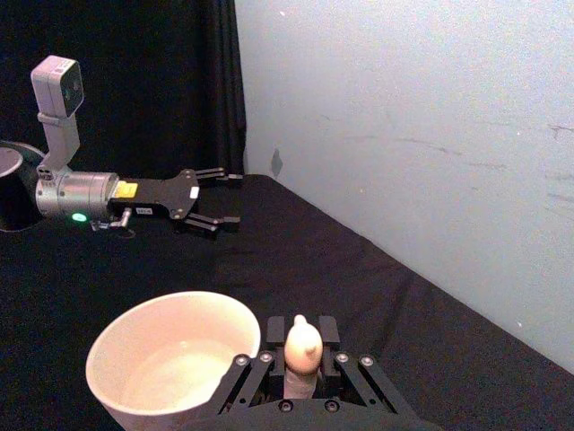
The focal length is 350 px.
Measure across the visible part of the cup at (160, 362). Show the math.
Actual size ≈ 12.7 cm
Opposite edges: (110, 413), (226, 296)
Apparent size = √((226 − 110)² + (413 − 296)²) = 165 px
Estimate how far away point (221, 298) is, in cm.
32.9
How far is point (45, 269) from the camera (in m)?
0.521
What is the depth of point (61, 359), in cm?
36.0
